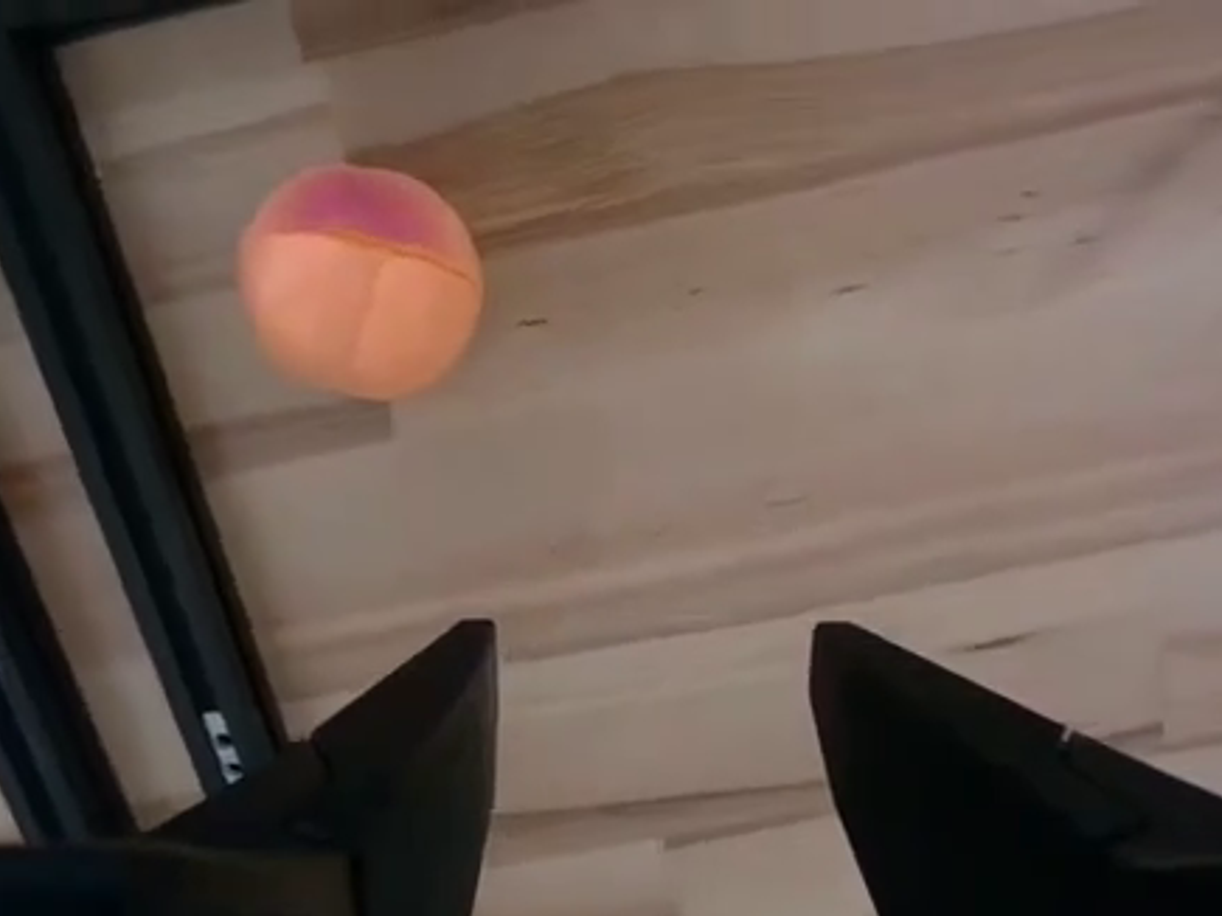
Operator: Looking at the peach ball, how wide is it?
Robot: approximately 2.0 inches
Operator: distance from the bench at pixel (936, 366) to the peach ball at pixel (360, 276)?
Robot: approximately 5.8 inches
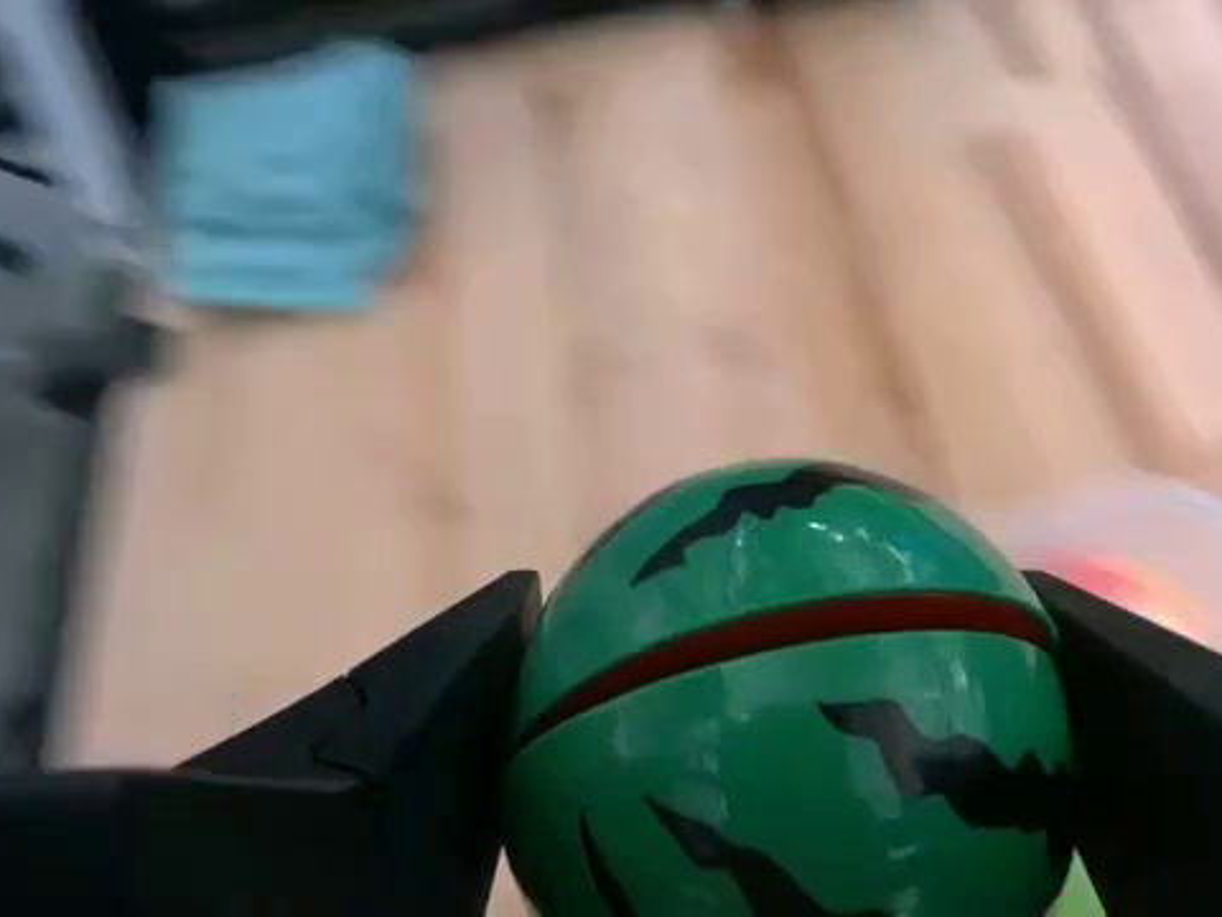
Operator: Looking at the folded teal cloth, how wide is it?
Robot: approximately 5.3 inches
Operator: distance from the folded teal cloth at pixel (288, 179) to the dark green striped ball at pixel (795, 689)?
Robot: approximately 15.7 inches
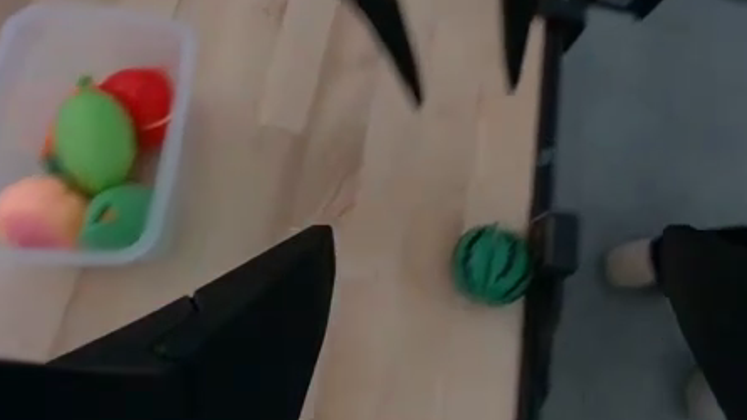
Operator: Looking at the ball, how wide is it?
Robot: approximately 2.4 inches
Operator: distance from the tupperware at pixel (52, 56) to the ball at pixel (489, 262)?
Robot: approximately 14.1 inches
